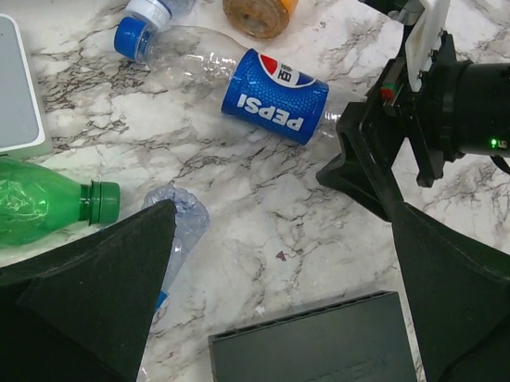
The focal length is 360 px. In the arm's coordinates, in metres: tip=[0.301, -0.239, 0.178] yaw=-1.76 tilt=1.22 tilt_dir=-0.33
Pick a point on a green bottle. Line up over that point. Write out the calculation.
Green bottle: at (42, 201)
Spot straight below the gripper: (220, 246)
Error right in the picture: about -0.119 m
Error up in the picture: about 0.019 m
Picture right, in the arm's axes = (cos(yaw), sin(yaw)) = (cos(-1.76), sin(-1.76)) = (-0.188, -0.982)
Picture up, in the arm's axes = (-sin(yaw), cos(yaw)) = (0.982, -0.188)
Move = error right * picture right + error up * picture up = -0.119 * (-0.188, -0.982) + 0.019 * (0.982, -0.188) = (0.041, 0.113) m
Target = tip + move = (0.301, -0.239) + (0.041, 0.113) = (0.342, -0.126) m
Length of the move = sqrt(0.041^2 + 0.113^2) = 0.120 m
Lined up already (within 0.02 m)? 0.120 >= 0.02, so no
